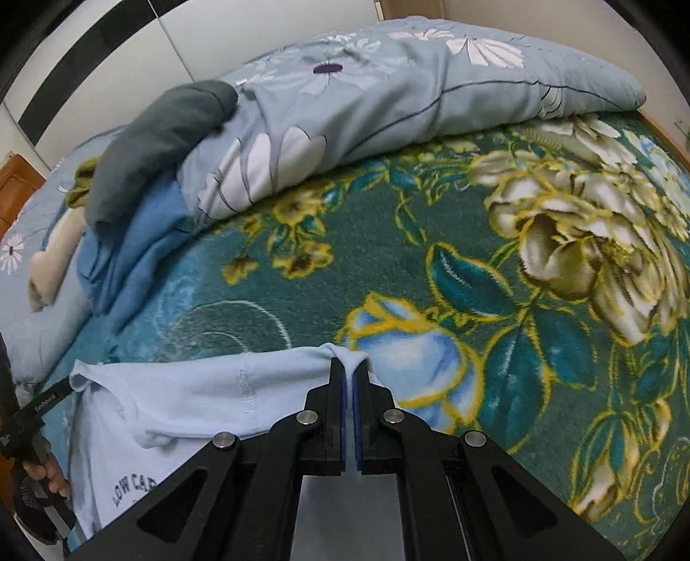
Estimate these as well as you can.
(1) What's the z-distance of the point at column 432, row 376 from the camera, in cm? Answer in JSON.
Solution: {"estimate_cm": 12.2}
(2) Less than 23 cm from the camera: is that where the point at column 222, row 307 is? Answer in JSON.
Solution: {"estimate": true}
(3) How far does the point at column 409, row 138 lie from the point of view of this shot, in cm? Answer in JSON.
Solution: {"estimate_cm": 18.8}
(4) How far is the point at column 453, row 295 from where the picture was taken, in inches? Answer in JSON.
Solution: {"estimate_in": 5.4}
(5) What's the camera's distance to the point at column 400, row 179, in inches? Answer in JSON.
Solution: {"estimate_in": 7.3}
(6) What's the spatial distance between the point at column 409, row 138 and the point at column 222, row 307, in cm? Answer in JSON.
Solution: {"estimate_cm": 20.0}
